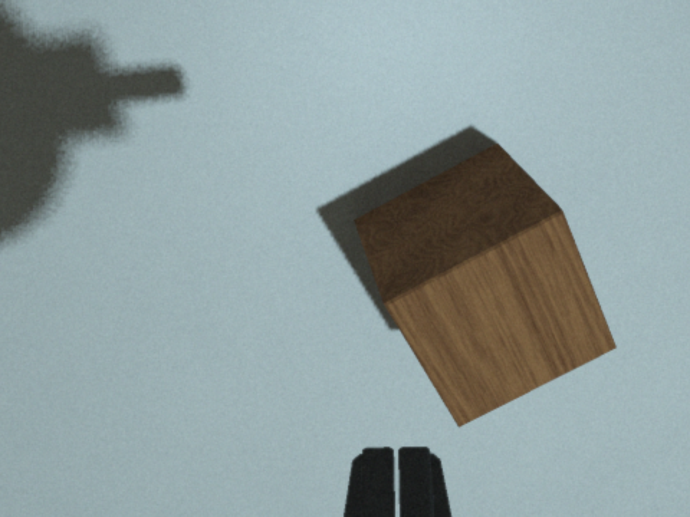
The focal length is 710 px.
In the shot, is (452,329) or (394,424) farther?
(394,424)

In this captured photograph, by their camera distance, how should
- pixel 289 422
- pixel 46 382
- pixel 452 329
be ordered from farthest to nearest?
pixel 289 422 > pixel 46 382 > pixel 452 329

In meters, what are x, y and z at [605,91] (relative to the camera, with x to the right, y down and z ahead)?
(0.097, -0.062, 0.261)

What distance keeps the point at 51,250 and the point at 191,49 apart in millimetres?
90

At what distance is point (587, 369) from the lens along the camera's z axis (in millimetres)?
326

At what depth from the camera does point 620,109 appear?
265 millimetres

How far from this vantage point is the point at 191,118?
0.24m

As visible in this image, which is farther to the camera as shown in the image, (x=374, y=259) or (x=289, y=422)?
(x=289, y=422)

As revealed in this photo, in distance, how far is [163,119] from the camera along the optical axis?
243 mm

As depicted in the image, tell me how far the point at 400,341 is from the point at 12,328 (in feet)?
0.50

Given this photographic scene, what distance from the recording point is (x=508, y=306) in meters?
0.23

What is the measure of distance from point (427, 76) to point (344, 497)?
8.02 inches

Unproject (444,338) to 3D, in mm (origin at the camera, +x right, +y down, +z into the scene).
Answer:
(32, 26, 228)

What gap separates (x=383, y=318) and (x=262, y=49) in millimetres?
119

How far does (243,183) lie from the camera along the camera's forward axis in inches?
10.16

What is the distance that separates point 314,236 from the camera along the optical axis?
27.2 cm

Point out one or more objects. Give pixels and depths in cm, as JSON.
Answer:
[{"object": "cube", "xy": [485, 283], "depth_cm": 22.0}]

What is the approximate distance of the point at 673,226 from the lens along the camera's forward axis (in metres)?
0.29
